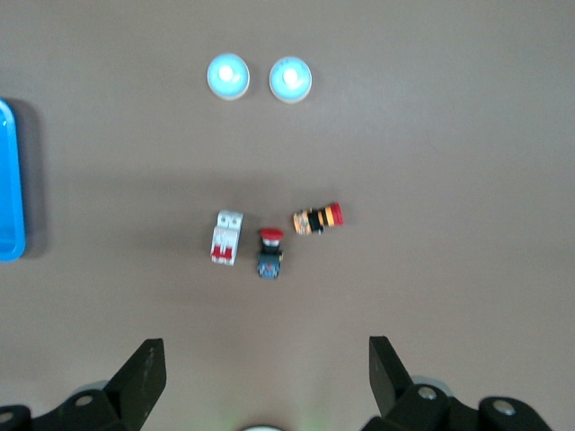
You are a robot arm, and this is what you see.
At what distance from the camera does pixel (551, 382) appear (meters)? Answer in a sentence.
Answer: That's 0.648m.
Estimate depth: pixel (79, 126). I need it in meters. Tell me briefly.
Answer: Estimated at 0.547m.
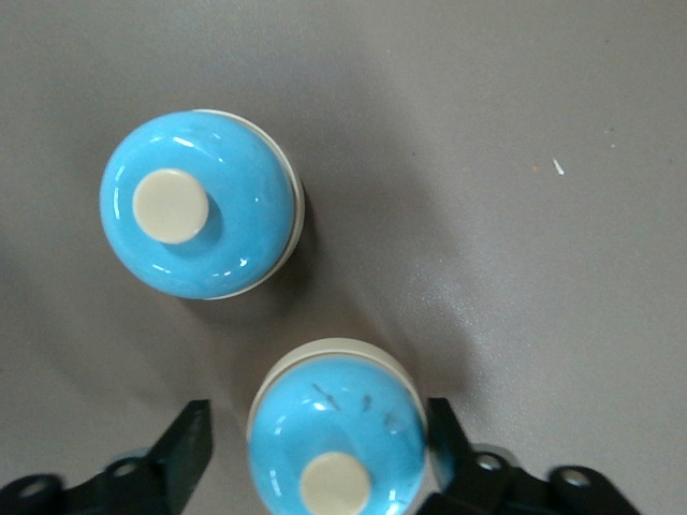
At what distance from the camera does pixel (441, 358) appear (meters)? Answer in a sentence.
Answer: That's 0.153m.
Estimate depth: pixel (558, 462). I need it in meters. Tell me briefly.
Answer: Estimated at 0.156m.
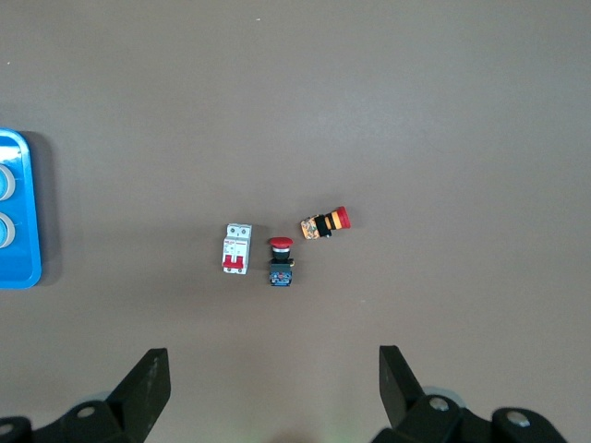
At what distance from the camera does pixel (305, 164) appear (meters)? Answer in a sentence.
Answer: That's 0.589m.
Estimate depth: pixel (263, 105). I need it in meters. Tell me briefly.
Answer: Estimated at 0.574m.
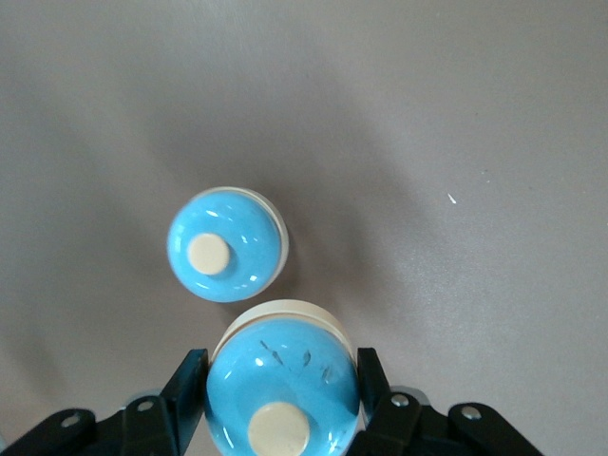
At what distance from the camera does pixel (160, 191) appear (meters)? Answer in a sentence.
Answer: That's 0.217m.
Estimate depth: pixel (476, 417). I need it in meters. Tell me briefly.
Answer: Estimated at 0.100m.
